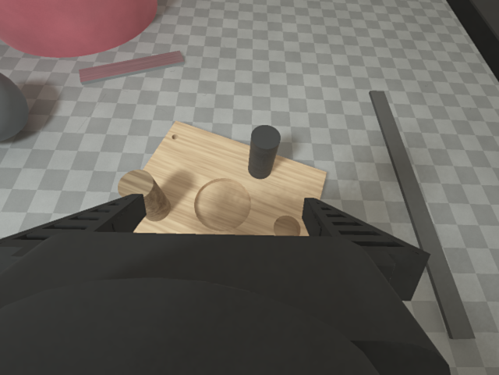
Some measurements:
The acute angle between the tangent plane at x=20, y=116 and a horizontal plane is 72 degrees.
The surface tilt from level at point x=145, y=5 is 77 degrees.
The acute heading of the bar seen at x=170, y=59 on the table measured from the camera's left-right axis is 21 degrees.
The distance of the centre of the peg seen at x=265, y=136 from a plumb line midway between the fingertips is 6.9 cm.
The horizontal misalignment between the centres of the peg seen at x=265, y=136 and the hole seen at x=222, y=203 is 4.6 cm.
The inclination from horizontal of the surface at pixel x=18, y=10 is 80 degrees.
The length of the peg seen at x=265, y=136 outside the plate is 4.6 cm.
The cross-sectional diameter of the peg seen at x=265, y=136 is 2.1 cm.
